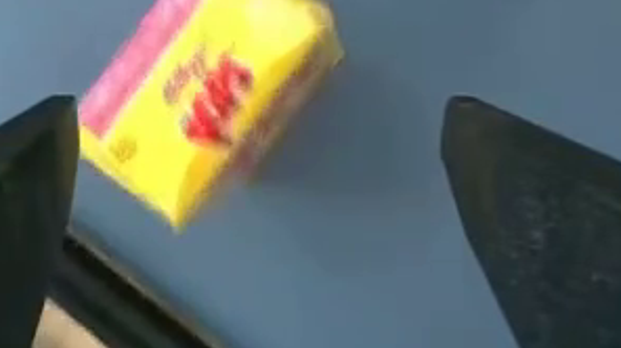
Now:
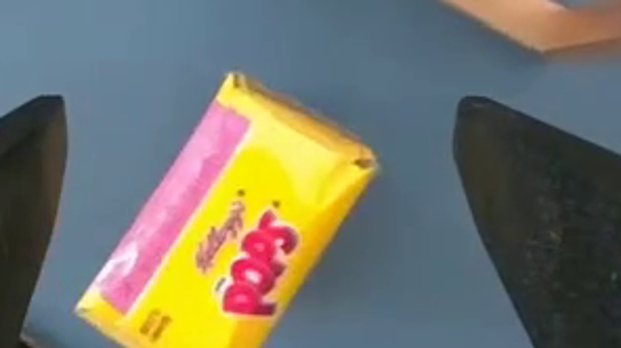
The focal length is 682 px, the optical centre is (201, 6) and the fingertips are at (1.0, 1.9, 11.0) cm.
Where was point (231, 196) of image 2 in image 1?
[196, 38]
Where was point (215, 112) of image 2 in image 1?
out of view
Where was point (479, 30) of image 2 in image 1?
out of view
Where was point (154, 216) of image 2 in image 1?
[128, 55]
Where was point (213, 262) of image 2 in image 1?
[179, 97]
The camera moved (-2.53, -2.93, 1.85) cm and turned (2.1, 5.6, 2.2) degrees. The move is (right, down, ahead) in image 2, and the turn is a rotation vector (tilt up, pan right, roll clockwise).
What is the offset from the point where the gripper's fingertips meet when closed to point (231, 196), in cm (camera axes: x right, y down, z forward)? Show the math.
Same point in image 1: (196, 38)
Lens distortion: small
Without the rotation = (196, 38) rotated by (-2.1, -5.6, -2.2) degrees = (131, 65)
Shift in y = 65 - 196 = -131 px
Pixels from centre = 65 - 6 = 59 px
Depth = (focal length · move down - pixels from centre · move ahead) / shift = (682 · (-2.93) - 59 · 1.85) / (-131) = (-1998.26 - 109.15) / (-131) = -2107.41 / (-131) = 16.1 cm
Right of the camera = (x - centre x) · depth / focal length = (231 - 201) · 16.1 / 682 = 0.7 cm
Down from the camera = (y - centre y) · depth / focal length = (196 - 6) · 16.1 / 682 = 4.5 cm
Offset = (right, down, depth) - fingertips = (0.7, 4.5, 16.1) - (1.0, 1.9, 11.0) = (-0.3, 2.6, 5.1) cm
If I closed now, would that point be between the fingertips? no
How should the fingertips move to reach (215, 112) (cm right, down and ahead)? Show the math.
Same point in image 1: out of view, so can't triangulate
Depth by eye ≈ 17.2 cm
Right of the camera = (x - centre x) · depth / focal length = (215 - 201) · 17.2 / 682 = 0.4 cm
Down from the camera = (y - centre y) · depth / focal length = (112 - 6) · 17.2 / 682 = 2.7 cm
Offset = (right, down, depth) - fingertips = (0.4, 2.7, 17.2) - (1.0, 1.9, 11.0) = (-0.6, 0.8, 6.2) cm
If I closed now, would that point be between the fingertips? no
